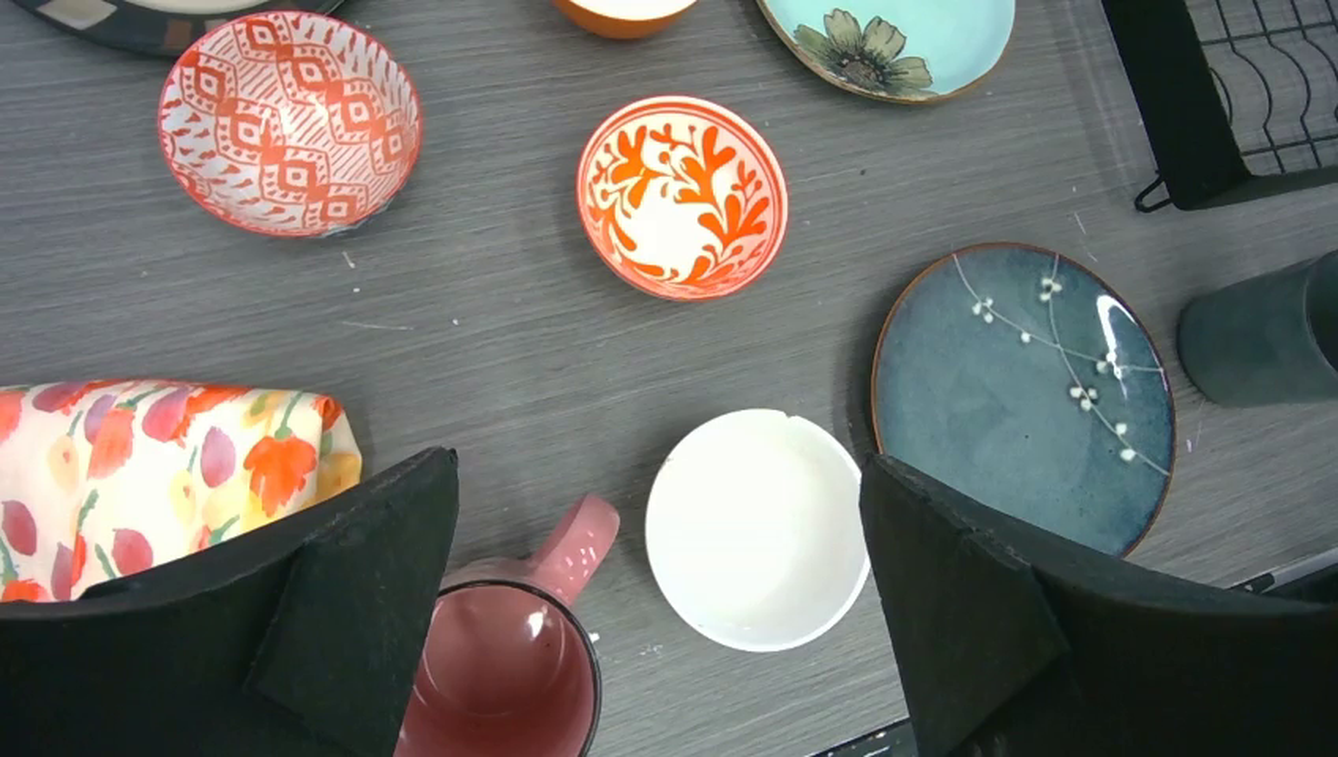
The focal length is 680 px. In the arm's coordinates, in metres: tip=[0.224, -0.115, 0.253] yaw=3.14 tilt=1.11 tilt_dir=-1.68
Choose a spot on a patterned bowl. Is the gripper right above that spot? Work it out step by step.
Patterned bowl: at (289, 120)
Spot straight below the gripper: (593, 498)
Offset right in the image ~ -0.161 m
Offset up in the image ~ 0.203 m
Image right, in the arm's axes = (cos(yaw), sin(yaw)) = (cos(3.14), sin(3.14)) = (-1.000, 0.002)
Image up, in the arm's axes = (-sin(yaw), cos(yaw)) = (-0.002, -1.000)
Move = offset right * image right + offset up * image up = -0.161 * (-1.000, 0.002) + 0.203 * (-0.002, -1.000) = (0.161, -0.203) m
Goal = tip + move = (0.224, -0.115) + (0.161, -0.203) = (0.385, -0.318) m
Distance to move = sqrt(0.161**2 + (-0.203)**2) = 0.259 m
Lined up (within 0.02 m)? 0.259 >= 0.02, so no
